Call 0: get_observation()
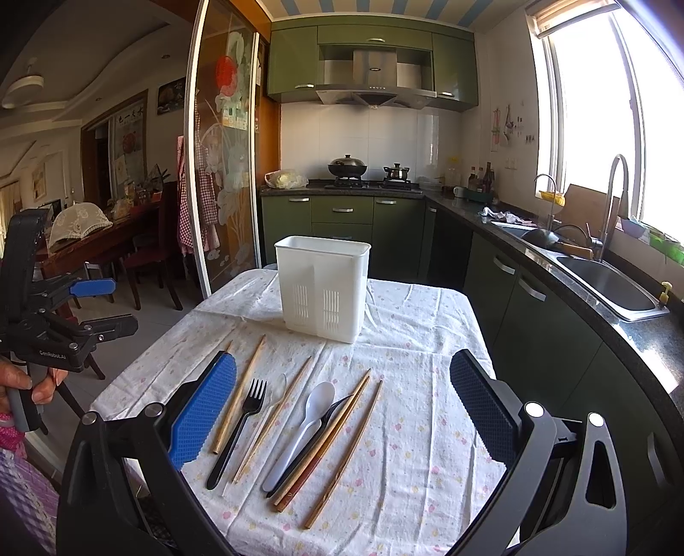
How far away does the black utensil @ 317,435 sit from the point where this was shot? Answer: 0.270 m.
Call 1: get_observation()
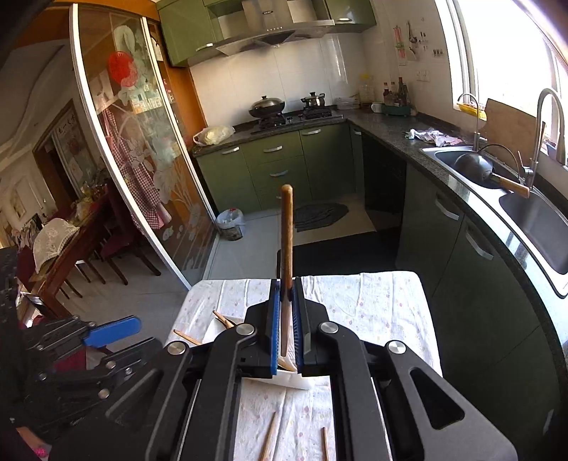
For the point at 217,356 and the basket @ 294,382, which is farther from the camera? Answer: The basket @ 294,382.
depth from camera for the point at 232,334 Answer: 0.076 m.
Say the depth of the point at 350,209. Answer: 1.868 m.
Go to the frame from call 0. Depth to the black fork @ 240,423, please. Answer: 0.274 m.
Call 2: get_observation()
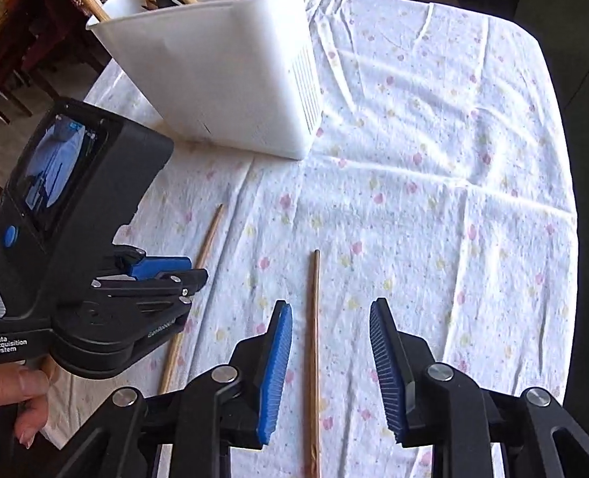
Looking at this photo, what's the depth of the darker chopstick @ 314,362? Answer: 0.215 m.
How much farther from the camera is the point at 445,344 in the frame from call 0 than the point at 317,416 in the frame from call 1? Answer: 0.158 m.
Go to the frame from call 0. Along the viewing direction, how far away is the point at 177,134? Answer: 2.181 m.
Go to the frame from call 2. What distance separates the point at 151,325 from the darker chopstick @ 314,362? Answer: 0.119 m.
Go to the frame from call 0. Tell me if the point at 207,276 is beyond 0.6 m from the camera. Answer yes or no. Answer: Yes.
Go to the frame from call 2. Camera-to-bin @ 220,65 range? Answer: 0.173 m.
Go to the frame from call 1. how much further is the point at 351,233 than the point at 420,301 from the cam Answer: 1.248 m.
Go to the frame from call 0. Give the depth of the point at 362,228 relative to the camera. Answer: 1.989 m.
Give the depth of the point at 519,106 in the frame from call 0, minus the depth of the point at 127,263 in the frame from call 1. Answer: -0.893 m.
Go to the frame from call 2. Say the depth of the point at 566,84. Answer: 0.486 m.
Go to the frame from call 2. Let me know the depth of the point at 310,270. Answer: 0.239 m.
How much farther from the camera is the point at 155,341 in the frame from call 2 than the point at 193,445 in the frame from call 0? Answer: 0.076 m.
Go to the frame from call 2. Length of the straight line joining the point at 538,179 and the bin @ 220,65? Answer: 0.259 m.
